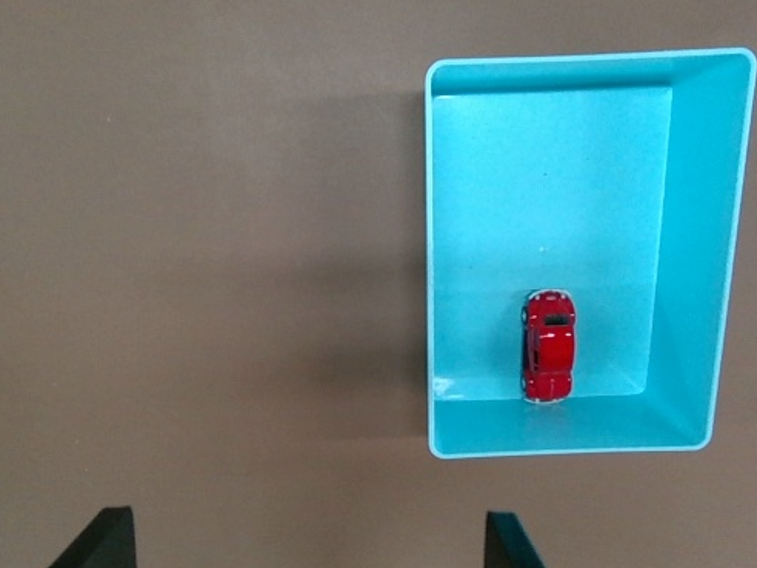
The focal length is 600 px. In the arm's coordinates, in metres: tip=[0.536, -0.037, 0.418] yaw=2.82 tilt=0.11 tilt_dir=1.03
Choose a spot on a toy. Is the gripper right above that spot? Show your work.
Toy: pixel (546, 314)
Where the gripper would land: (349, 276)
Gap right in the picture ~ 0.183 m
Gap up in the picture ~ -0.032 m
Picture right, in the arm's axes = (cos(yaw), sin(yaw)) = (cos(2.82), sin(2.82)) = (-0.949, 0.316)
Picture up, in the arm's axes = (-sin(yaw), cos(yaw)) = (-0.316, -0.949)
Move = gap right * picture right + gap up * picture up = 0.183 * (-0.949, 0.316) + (-0.032) * (-0.316, -0.949) = (-0.164, 0.088) m
Target = tip + move = (0.536, -0.037) + (-0.164, 0.088) = (0.372, 0.051) m
Distance to move = sqrt((-0.164)**2 + 0.088**2) = 0.186 m
Lined up (within 0.02 m)? 0.186 >= 0.02, so no
